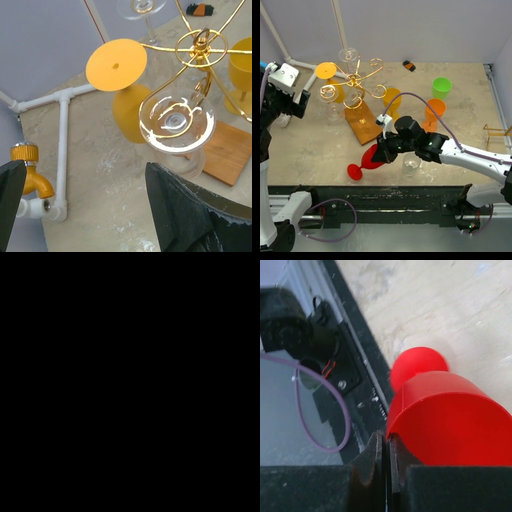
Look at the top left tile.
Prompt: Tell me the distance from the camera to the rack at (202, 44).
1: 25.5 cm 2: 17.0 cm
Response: 1

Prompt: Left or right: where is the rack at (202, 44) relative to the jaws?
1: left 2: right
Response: 2

